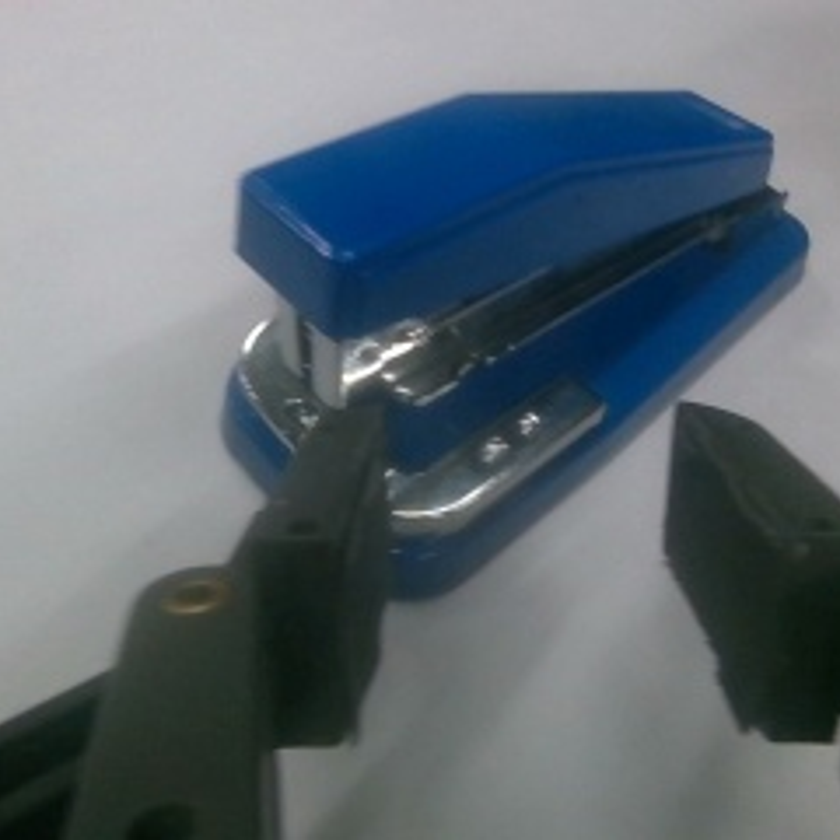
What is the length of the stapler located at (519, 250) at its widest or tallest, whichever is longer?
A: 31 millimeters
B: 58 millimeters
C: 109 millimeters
C
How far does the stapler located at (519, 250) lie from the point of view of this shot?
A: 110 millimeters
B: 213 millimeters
A
